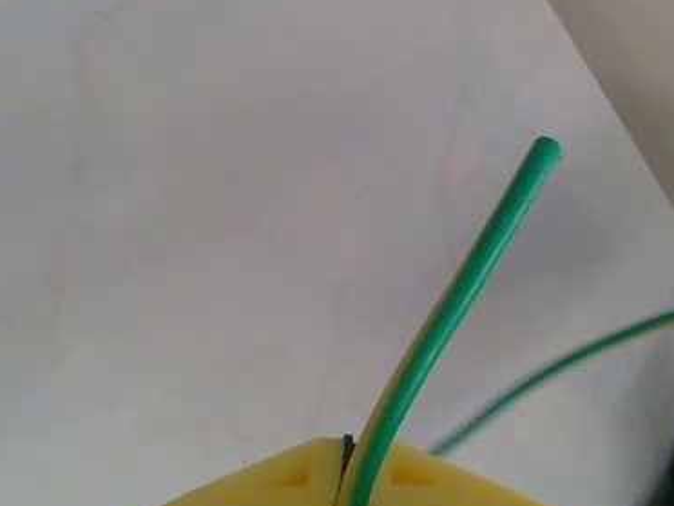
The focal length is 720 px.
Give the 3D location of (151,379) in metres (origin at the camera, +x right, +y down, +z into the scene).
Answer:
(-0.091, 0.062, 0.353)

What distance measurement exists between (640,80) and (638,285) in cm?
22.3

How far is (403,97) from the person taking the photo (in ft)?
1.701

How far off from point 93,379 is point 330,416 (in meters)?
0.134

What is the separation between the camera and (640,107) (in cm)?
72.1

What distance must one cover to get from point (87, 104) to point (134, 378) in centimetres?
14.5

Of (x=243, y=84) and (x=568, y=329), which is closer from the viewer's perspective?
(x=243, y=84)

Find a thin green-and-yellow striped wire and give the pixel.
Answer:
(461, 296)

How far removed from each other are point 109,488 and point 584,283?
0.401 metres

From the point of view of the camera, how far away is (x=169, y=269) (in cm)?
37.5

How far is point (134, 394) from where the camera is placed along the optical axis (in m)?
0.346

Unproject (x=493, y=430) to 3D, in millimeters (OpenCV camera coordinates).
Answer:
(103, 116, 474)

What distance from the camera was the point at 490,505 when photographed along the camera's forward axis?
0.074 meters

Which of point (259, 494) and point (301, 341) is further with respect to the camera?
point (301, 341)

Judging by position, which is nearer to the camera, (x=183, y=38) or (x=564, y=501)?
(x=183, y=38)

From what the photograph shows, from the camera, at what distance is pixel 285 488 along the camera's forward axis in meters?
0.079

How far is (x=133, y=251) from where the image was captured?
1.200 feet

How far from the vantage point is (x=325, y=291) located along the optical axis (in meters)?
0.428
